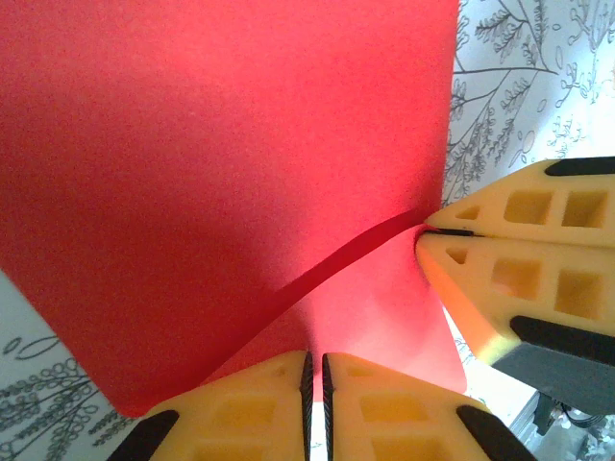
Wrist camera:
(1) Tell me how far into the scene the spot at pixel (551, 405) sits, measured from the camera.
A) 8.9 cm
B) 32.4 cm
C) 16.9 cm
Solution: B
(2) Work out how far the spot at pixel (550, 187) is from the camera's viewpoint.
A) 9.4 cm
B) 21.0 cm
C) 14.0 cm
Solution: A
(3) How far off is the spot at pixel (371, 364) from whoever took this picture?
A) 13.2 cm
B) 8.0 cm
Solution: B
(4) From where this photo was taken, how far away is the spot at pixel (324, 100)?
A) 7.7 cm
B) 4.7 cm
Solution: A
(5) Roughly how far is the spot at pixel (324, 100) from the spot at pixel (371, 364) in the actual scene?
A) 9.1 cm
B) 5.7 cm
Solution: B
